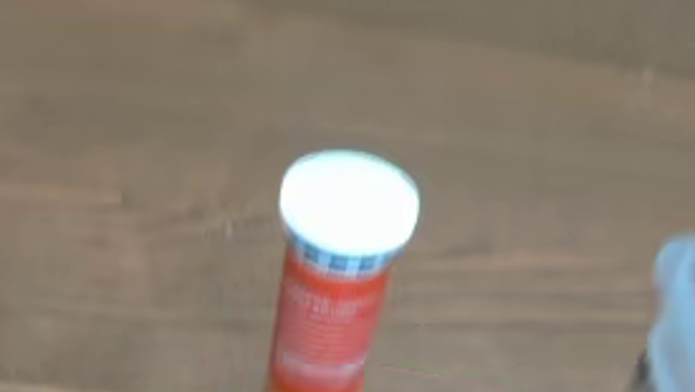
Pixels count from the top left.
For this image, determine the depth of the point at (246, 327). Answer: Approximately 0.348 meters.
Determine the distance from the point at (137, 170) to the point at (468, 8). Answer: It comes to 0.297 meters.
Give the depth of the point at (36, 284) relative to the camera. Answer: It's about 0.350 meters away.
